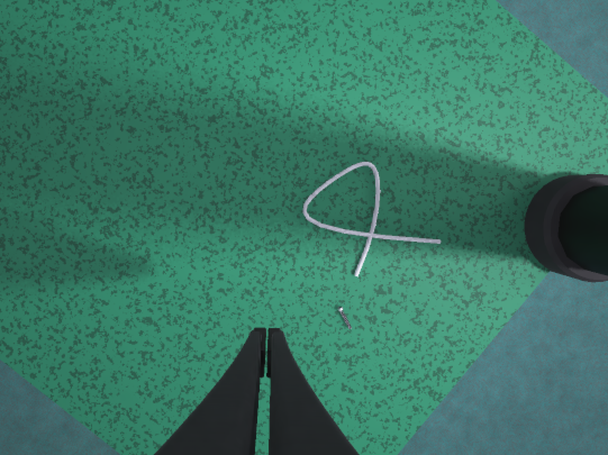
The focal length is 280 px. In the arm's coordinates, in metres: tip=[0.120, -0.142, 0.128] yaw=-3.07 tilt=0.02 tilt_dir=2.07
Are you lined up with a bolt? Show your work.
Bolt: pixel (342, 312)
Spot straight below the gripper: (269, 273)
Error right in the picture ≈ 0.064 m
Error up in the picture ≈ -0.032 m
Picture right, in the arm's axes = (cos(yaw), sin(yaw)) = (cos(-3.07), sin(-3.07)) = (-0.997, -0.072)
Picture up, in the arm's axes = (-sin(yaw), cos(yaw)) = (0.072, -0.997)
Move = error right × picture right + error up × picture up = 0.064 × (-0.997, -0.072) + (-0.032) × (0.072, -0.997) = (-0.066, 0.027) m
Target = tip + move = (0.120, -0.142) + (-0.066, 0.027) = (0.054, -0.115) m
Distance to move = √((-0.066)² + 0.027²) = 0.071 m
Lined up (within 0.02 m)? 0.071 ≥ 0.02, so no
